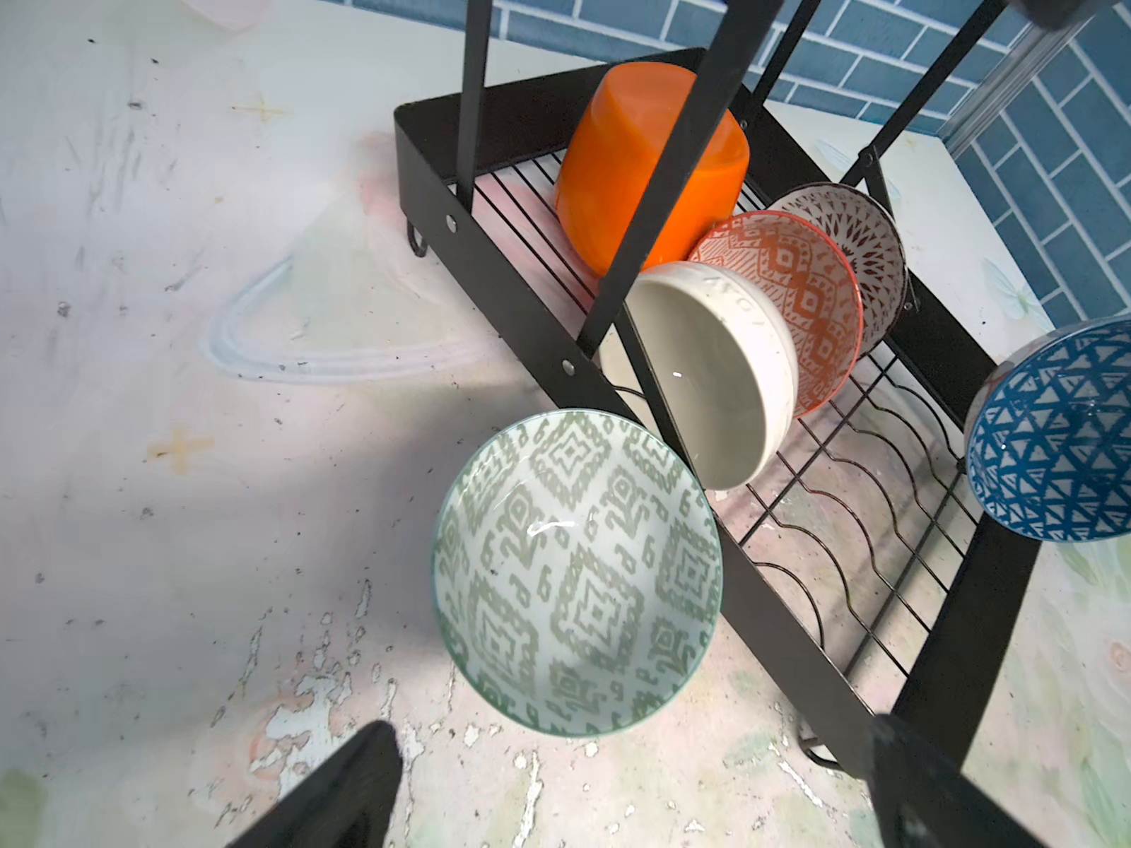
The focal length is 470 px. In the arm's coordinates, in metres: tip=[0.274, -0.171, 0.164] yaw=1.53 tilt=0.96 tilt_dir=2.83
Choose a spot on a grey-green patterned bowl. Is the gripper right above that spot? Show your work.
Grey-green patterned bowl: at (576, 543)
Where the gripper would land: (535, 726)
Gap right in the picture ~ 0.019 m
Gap up in the picture ~ 0.070 m
Picture right, in the arm's axes = (cos(yaw), sin(yaw)) = (cos(1.53), sin(1.53)) = (0.041, 0.999)
Picture up, in the arm's axes = (-sin(yaw), cos(yaw)) = (-0.999, 0.041)
Move = gap right * picture right + gap up * picture up = 0.019 * (0.041, 0.999) + 0.070 * (-0.999, 0.041) = (-0.069, 0.022) m
New position = tip + move = (0.274, -0.171) + (-0.069, 0.022) = (0.205, -0.149) m
Distance to move = sqrt((-0.069)**2 + 0.022**2) = 0.072 m
Lined up (within 0.02 m)? 0.072 >= 0.02, so no
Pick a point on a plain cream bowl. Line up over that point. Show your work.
Plain cream bowl: at (712, 331)
Where the gripper would land: (535, 726)
Gap right in the picture ~ 0.057 m
Gap up in the picture ~ 0.142 m
Picture right, in the arm's axes = (cos(yaw), sin(yaw)) = (cos(1.53), sin(1.53)) = (0.041, 0.999)
Picture up, in the arm's axes = (-sin(yaw), cos(yaw)) = (-0.999, 0.041)
Move = gap right * picture right + gap up * picture up = 0.057 * (0.041, 0.999) + 0.142 * (-0.999, 0.041) = (-0.140, 0.063) m
New position = tip + move = (0.274, -0.171) + (-0.140, 0.063) = (0.134, -0.108) m
Distance to move = sqrt((-0.140)**2 + 0.063**2) = 0.154 m
Lined up already (within 0.02 m)? 0.154 >= 0.02, so no
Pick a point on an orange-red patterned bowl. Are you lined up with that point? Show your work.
Orange-red patterned bowl: at (769, 245)
Where the gripper would land: (535, 726)
Gap right in the picture ~ 0.102 m
Gap up in the picture ~ 0.214 m
Picture right, in the arm's axes = (cos(yaw), sin(yaw)) = (cos(1.53), sin(1.53)) = (0.041, 0.999)
Picture up, in the arm's axes = (-sin(yaw), cos(yaw)) = (-0.999, 0.041)
Move = gap right * picture right + gap up * picture up = 0.102 * (0.041, 0.999) + 0.214 * (-0.999, 0.041) = (-0.210, 0.111) m
New position = tip + move = (0.274, -0.171) + (-0.210, 0.111) = (0.064, -0.060) m
Distance to move = sqrt((-0.210)**2 + 0.111**2) = 0.238 m
Lined up (within 0.02 m)? 0.238 >= 0.02, so no
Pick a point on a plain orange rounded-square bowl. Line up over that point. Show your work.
Plain orange rounded-square bowl: at (628, 121)
Where the gripper would land: (535, 726)
Gap right in the picture ~ 0.018 m
Gap up in the picture ~ 0.251 m
Picture right, in the arm's axes = (cos(yaw), sin(yaw)) = (cos(1.53), sin(1.53)) = (0.041, 0.999)
Picture up, in the arm's axes = (-sin(yaw), cos(yaw)) = (-0.999, 0.041)
Move = gap right * picture right + gap up * picture up = 0.018 * (0.041, 0.999) + 0.251 * (-0.999, 0.041) = (-0.250, 0.028) m
New position = tip + move = (0.274, -0.171) + (-0.250, 0.028) = (0.024, -0.143) m
Distance to move = sqrt((-0.250)**2 + 0.028**2) = 0.252 m
Lined up already (within 0.02 m)? 0.252 >= 0.02, so no
